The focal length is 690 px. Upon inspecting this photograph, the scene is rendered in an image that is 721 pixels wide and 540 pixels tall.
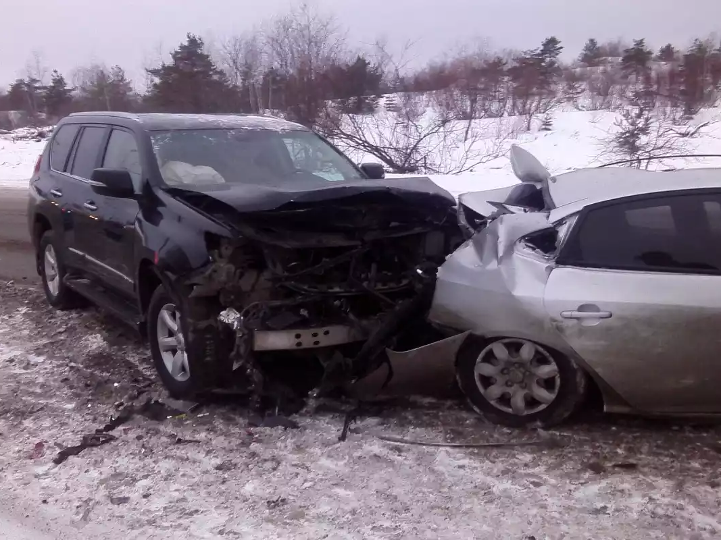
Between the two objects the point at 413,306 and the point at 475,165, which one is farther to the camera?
the point at 475,165

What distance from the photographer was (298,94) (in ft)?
64.8

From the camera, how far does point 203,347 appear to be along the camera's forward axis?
4.09 meters

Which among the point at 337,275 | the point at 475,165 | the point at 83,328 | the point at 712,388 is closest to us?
the point at 712,388

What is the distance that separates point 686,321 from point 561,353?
2.10 feet

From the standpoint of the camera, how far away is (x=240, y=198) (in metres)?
4.00

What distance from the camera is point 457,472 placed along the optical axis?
11.4 ft

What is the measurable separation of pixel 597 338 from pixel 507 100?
22.2m

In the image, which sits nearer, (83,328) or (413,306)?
(413,306)

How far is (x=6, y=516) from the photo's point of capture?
312 centimetres

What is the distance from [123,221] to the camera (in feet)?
15.7

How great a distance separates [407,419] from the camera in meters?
4.09

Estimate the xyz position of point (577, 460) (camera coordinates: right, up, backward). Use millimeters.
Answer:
(1127, -989, -3594)

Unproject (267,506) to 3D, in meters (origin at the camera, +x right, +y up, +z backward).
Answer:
(-0.43, -1.10, -3.17)

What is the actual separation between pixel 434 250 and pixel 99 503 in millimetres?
2652

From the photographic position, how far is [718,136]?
21.2 meters

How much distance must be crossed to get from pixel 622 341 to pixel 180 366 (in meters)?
2.63

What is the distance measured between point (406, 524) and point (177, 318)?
207cm

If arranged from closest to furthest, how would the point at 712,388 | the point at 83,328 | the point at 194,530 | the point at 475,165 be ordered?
the point at 194,530 → the point at 712,388 → the point at 83,328 → the point at 475,165

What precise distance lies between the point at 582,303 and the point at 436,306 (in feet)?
2.94

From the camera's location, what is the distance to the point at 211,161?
508 cm

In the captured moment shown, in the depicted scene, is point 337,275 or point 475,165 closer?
point 337,275

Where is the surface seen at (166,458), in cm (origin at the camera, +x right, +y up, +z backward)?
(-104, -101, -364)
